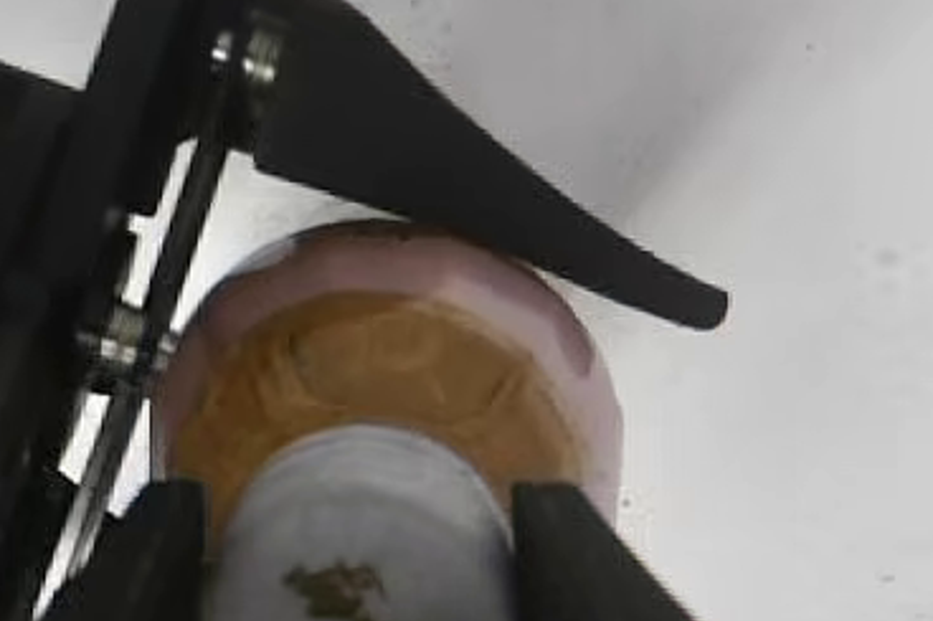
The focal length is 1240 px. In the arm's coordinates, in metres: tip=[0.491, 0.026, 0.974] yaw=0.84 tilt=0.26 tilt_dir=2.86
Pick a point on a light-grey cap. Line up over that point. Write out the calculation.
Light-grey cap: pixel (351, 612)
Going straight down, the gripper lands at: (364, 578)
Offset right in the picture ~ 0.000 m
Offset up in the picture ~ 0.004 m
Picture right, in the arm's axes = (cos(yaw), sin(yaw)) = (cos(0.84), sin(0.84)) = (0.667, 0.745)
Picture up, in the arm's axes = (-sin(yaw), cos(yaw)) = (-0.745, 0.667)
Move = offset right * picture right + offset up * picture up = 0.000 * (0.667, 0.745) + 0.004 * (-0.745, 0.667) = (-0.003, 0.003) m
Target = tip + move = (0.491, 0.026) + (-0.003, 0.003) = (0.488, 0.029) m
Distance to move = sqrt((-0.003)**2 + 0.003**2) = 0.004 m
Already lined up (within 0.02 m)? 0.004 < 0.02, so yes
